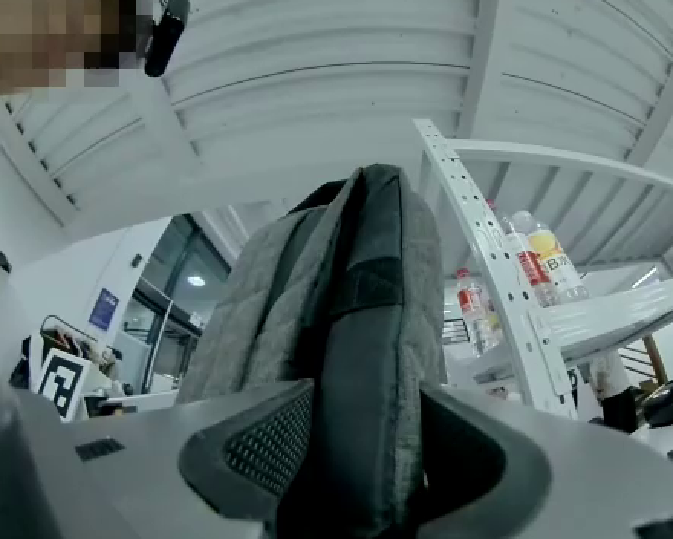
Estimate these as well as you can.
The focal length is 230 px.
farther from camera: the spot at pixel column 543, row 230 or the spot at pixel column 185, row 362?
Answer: It would be the spot at pixel column 185, row 362.
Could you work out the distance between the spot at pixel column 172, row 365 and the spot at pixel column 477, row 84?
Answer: Around 17.3 feet, point to point.
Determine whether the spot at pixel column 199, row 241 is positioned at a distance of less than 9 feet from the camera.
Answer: nope
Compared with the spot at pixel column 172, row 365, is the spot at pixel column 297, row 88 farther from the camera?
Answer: nope
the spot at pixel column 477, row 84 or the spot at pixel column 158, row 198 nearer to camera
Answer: The nearer one is the spot at pixel column 477, row 84.
